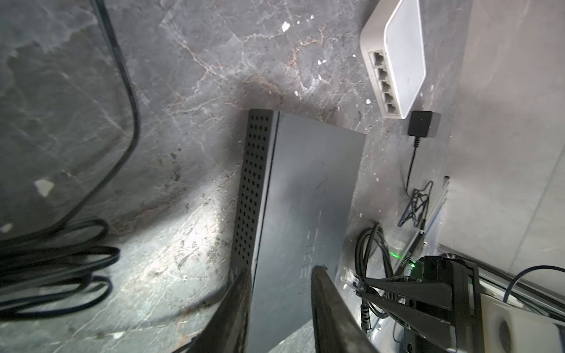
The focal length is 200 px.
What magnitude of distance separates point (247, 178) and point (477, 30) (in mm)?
601

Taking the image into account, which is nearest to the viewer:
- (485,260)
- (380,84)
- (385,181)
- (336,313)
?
(336,313)

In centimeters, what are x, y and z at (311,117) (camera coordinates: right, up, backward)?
(2.3, 3.7, -15.7)

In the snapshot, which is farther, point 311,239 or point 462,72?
point 462,72

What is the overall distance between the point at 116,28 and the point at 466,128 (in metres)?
0.698

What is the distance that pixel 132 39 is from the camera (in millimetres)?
81

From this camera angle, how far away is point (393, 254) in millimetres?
392

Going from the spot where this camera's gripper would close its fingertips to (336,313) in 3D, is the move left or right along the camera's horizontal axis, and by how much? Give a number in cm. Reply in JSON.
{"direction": "right", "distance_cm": 2.0}

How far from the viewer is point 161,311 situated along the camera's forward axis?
4.44 inches

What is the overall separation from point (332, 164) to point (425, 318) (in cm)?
16.4

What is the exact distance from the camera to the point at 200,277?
4.88 inches

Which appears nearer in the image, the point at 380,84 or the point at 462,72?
the point at 380,84

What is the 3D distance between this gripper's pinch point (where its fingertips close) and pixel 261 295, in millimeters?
43

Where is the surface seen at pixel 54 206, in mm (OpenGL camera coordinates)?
(-88, -14, -76)

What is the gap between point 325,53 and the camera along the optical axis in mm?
152

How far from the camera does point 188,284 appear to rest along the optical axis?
12.0 cm

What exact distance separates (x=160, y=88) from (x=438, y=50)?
0.401m

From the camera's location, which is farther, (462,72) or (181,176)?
(462,72)

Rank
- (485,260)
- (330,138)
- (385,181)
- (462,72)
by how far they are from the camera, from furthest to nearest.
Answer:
(485,260), (462,72), (385,181), (330,138)

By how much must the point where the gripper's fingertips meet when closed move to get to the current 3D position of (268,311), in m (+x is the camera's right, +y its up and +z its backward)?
(-0.008, -0.040, -0.040)

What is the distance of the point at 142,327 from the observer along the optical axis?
10.8cm

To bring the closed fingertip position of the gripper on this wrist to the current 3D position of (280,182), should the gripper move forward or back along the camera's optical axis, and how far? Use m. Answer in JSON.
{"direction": "forward", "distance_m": 0.021}

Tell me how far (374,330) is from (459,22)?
22.41 inches

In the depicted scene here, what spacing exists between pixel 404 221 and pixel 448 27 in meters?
0.314

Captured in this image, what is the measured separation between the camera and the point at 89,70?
0.075 metres

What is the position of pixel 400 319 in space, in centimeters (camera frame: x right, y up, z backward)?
(11.5, -13.8, -19.1)

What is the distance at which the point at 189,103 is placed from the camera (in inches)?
3.90
